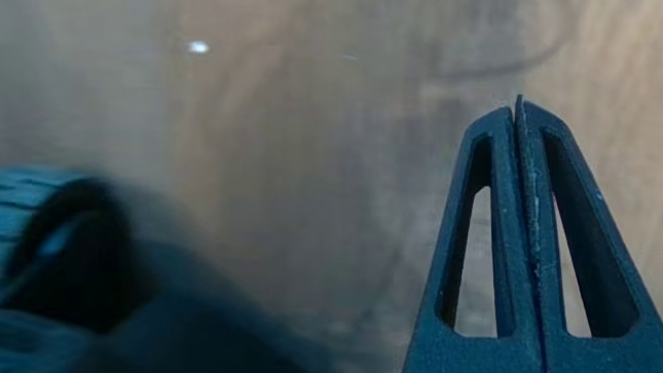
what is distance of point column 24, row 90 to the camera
About 53 cm.
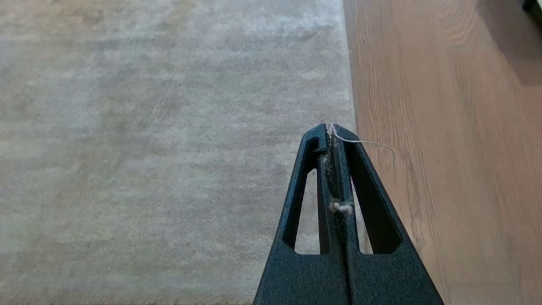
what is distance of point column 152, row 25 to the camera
About 107 cm.
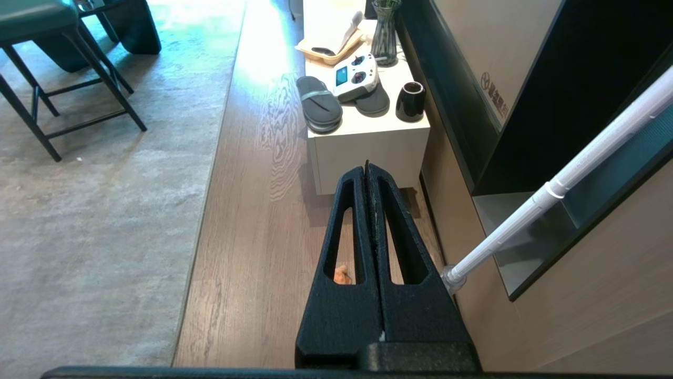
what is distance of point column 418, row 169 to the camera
About 122 cm.
